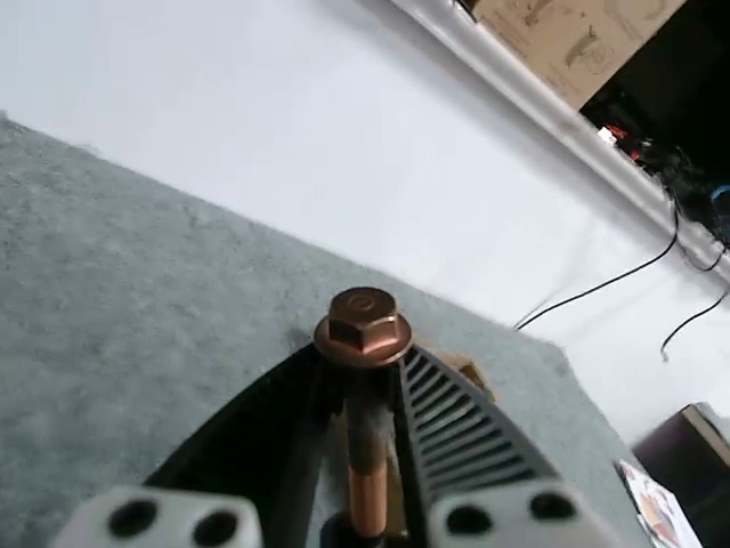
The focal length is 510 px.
farthest of the spot at pixel <305, 316> and the copper bolt seen at <363, 333>: The spot at pixel <305, 316>.
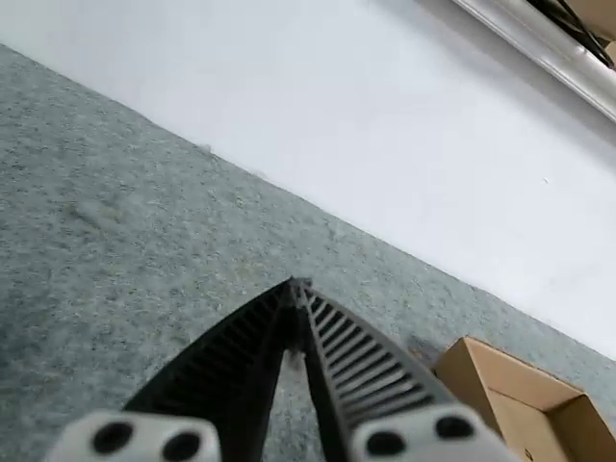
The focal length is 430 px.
farthest of the white wall seen at <384, 115> and the spot at pixel <509, 419>: The white wall seen at <384, 115>.
